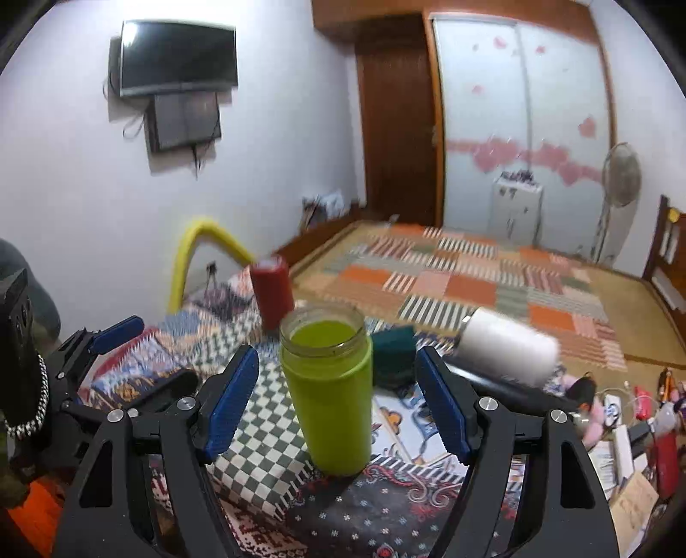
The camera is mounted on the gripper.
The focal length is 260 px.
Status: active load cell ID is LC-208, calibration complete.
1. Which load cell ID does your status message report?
LC-208
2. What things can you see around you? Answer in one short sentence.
I can see a lime-green cup, a red cylindrical object, a white cylinder, patterned cloths, a wall-mounted screen, a fan and a wardrobe with hearts on it.
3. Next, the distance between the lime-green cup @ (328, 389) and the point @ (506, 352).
Best guess: 0.23 m.
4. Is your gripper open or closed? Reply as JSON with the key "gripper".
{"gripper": "open"}
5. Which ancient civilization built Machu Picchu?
The Inca
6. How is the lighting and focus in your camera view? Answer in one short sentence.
The room is lit well enough to see, but the image looks a little soft, especially in the background.
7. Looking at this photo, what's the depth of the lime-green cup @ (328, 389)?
Its depth is about 0.15 m.
